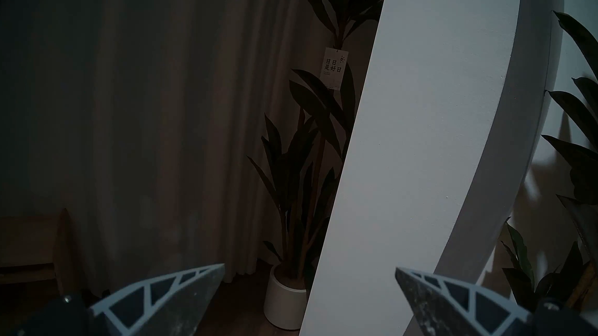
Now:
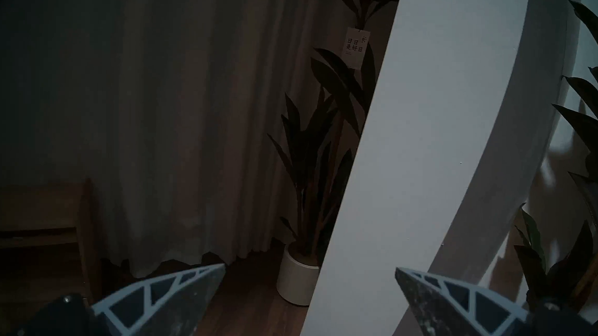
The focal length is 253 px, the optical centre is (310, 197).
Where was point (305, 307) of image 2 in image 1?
[295, 330]
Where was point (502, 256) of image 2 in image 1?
[489, 270]
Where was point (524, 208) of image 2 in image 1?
[509, 222]
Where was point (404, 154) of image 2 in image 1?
[387, 186]
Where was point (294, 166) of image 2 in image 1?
[277, 188]
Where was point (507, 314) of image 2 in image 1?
on the gripper
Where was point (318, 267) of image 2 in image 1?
[306, 290]
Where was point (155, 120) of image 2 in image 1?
[130, 146]
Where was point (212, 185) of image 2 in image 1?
[193, 210]
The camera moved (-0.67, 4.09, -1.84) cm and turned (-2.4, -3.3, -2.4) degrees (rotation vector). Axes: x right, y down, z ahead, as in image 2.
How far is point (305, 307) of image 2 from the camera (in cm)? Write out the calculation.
Same point in image 1: (295, 330)
Lens distortion: small
With the camera's turn undone = (295, 330) rotated by (2.4, 3.3, 2.4) degrees = (305, 316)
Shift in y = 316 − 307 = 9 px, too small to triangulate
Depth ≈ 106.0 cm
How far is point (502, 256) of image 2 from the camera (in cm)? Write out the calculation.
Same point in image 1: (489, 270)
Lens distortion: too large to triangulate
Depth ≈ 77.7 cm
